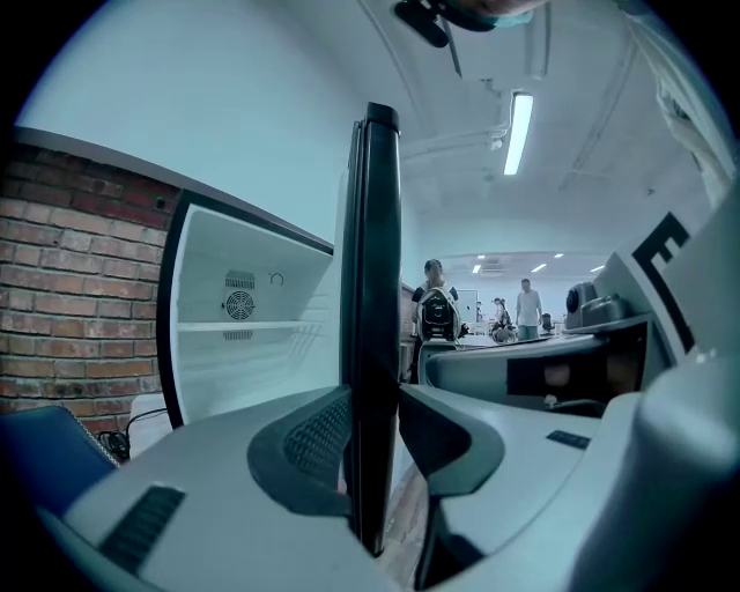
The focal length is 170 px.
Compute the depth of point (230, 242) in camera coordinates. Estimated at 0.31 meters.
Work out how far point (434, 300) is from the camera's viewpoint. 1.39 meters.
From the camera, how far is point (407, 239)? I'd estimate 2.46 meters.
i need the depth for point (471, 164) Estimated at 1.89 meters.
